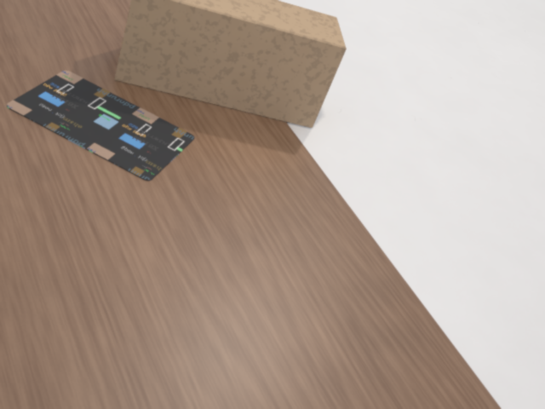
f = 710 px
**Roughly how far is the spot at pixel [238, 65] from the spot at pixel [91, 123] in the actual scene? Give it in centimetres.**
9.3

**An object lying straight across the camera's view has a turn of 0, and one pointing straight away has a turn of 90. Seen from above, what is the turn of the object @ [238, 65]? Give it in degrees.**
4

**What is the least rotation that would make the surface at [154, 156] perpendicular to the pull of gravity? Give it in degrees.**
0

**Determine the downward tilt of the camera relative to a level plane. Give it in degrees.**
37

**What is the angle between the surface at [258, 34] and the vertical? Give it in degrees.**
0

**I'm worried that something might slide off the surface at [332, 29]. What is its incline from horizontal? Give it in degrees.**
0

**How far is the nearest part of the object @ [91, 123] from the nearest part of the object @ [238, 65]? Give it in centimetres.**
1.3

